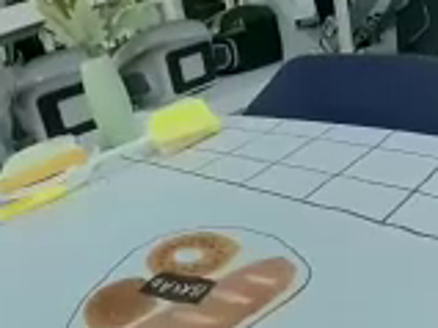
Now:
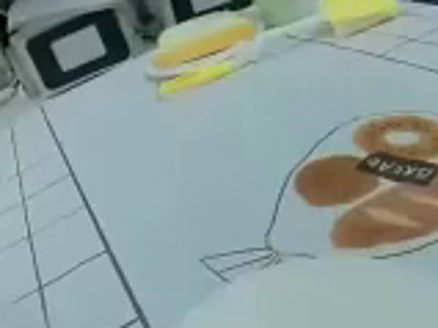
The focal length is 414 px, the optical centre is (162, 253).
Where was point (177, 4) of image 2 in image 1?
[48, 121]
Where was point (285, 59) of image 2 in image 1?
[114, 179]
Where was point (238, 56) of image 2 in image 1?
[70, 180]
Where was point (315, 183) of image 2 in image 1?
[101, 308]
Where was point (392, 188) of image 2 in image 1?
[166, 309]
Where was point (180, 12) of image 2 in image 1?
[51, 128]
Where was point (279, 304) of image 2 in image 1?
out of view
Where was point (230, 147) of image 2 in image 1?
[39, 274]
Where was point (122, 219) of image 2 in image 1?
out of view
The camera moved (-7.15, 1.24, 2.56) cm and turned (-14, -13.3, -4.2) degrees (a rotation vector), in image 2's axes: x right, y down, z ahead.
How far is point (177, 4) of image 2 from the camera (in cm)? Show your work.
Same point in image 1: (48, 121)
Lens distortion: too large to triangulate
Depth by eye ≈ 102.3 cm
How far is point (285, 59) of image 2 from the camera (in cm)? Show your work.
Same point in image 1: (114, 179)
Lens distortion: too large to triangulate
Depth by eye ≈ 40.5 cm
